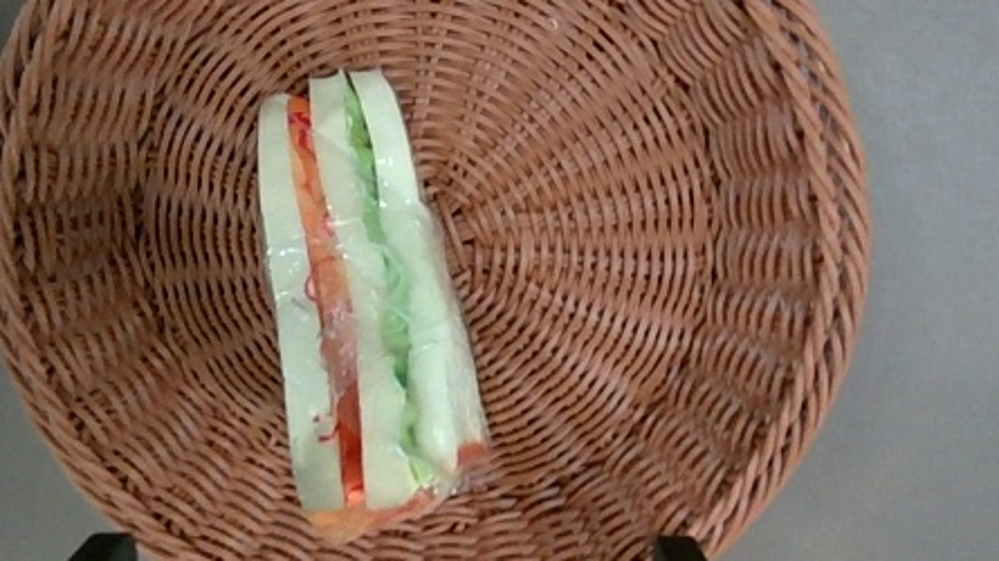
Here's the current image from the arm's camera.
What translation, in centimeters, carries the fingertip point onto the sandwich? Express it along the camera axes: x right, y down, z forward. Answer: -1.6, -4.0, 8.3
